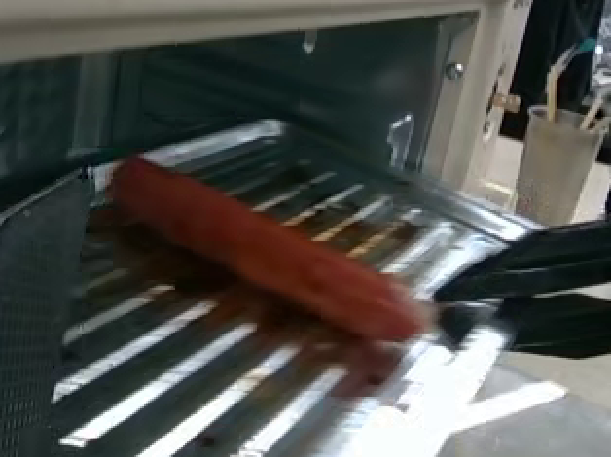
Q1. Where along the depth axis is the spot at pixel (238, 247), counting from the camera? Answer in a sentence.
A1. The spot at pixel (238, 247) is at a depth of 231 mm.

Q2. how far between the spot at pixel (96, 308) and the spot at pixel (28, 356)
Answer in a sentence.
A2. distance from the spot at pixel (96, 308) to the spot at pixel (28, 356) is roughly 126 mm

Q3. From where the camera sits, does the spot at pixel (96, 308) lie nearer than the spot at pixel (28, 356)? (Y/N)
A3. N

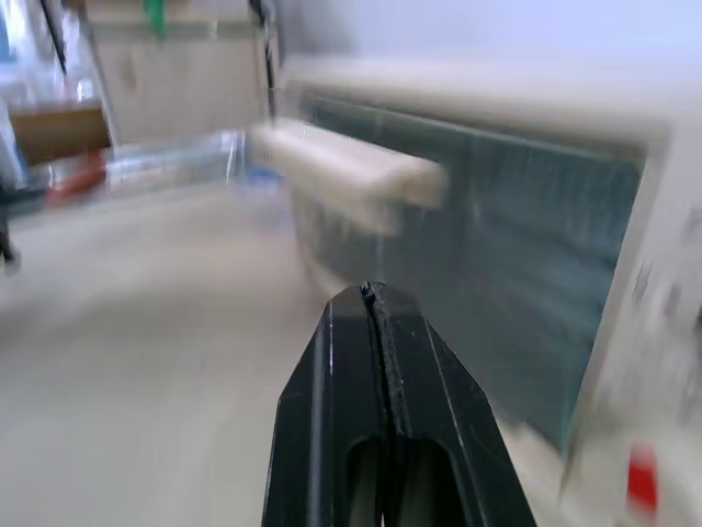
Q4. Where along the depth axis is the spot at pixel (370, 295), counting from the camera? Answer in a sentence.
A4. The spot at pixel (370, 295) is at a depth of 89 mm.

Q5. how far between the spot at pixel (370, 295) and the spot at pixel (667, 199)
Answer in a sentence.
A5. distance from the spot at pixel (370, 295) to the spot at pixel (667, 199) is roughly 117 mm

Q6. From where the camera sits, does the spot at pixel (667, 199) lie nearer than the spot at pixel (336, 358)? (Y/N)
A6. N

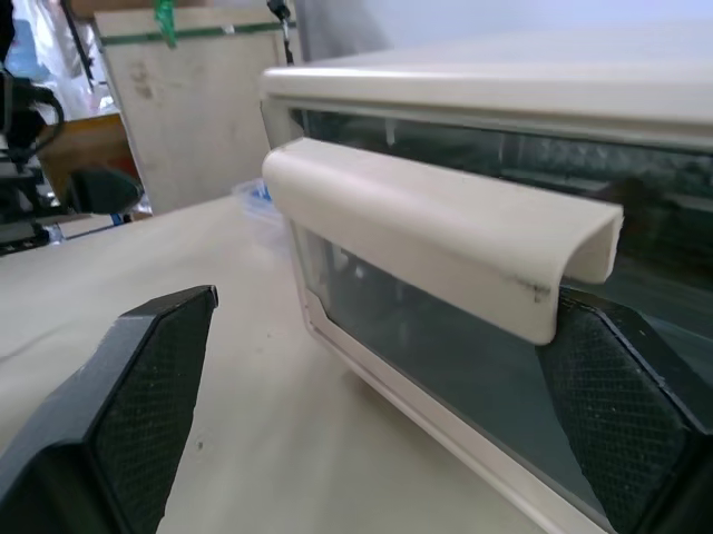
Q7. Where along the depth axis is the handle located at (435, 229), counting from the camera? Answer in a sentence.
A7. The handle located at (435, 229) is at a depth of 101 mm.

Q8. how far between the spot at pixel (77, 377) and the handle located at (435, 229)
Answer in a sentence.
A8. distance from the spot at pixel (77, 377) to the handle located at (435, 229) is roughly 74 mm

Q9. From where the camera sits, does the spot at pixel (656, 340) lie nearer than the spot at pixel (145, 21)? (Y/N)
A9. Y

